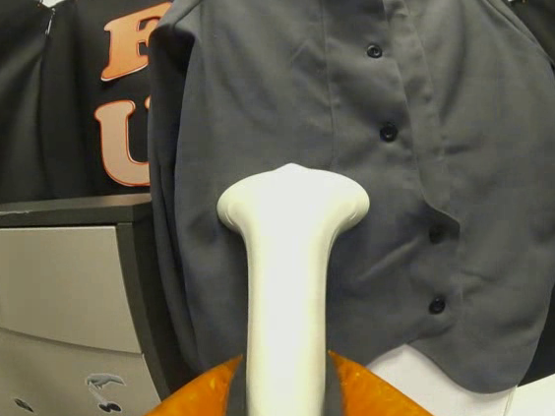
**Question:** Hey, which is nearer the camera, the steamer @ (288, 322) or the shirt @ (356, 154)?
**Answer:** That's the steamer.

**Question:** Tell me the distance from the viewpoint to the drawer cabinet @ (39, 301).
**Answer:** Approximately 28.1 centimeters.

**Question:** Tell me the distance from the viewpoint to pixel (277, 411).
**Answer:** That's 9.6 centimeters.

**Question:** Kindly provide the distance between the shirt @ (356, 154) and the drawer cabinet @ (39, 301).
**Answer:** It comes to 38.6 centimeters.

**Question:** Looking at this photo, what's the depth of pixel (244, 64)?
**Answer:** Depth: 28.5 centimeters.

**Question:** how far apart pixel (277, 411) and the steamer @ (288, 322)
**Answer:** Straight line: 4.6 centimeters.

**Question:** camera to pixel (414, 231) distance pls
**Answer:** Pixel (414, 231) sits about 26.2 centimeters away.

